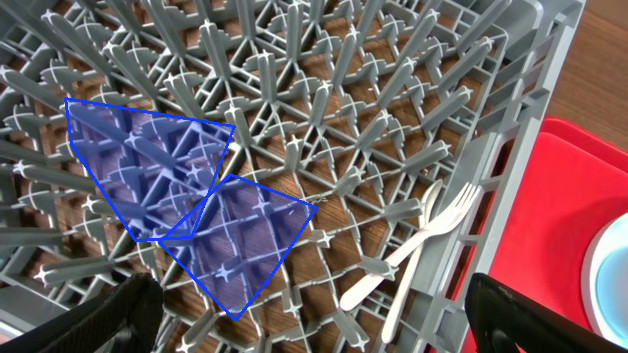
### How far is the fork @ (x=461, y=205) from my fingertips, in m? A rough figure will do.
0.22 m

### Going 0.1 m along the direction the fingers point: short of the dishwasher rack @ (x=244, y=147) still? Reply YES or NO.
YES

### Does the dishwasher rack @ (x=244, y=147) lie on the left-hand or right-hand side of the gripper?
left

